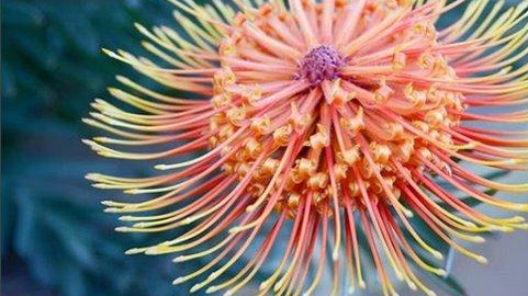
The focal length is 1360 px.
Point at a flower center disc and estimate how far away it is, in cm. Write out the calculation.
Position in the image: (319, 65)
Endpoints: (295, 76), (340, 56)
Apparent span = √((340 - 295)² + (76 - 56)²) = 49 px
Real span ≈ 1.0 cm
Distance from the camera = focal length · real span / apparent span = 1360 · 1.0 / 49 = 27.8 cm
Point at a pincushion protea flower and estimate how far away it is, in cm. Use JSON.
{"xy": [336, 124], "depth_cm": 27.3}
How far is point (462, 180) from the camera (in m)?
0.28
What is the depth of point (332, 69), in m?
0.28
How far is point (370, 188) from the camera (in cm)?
27.5
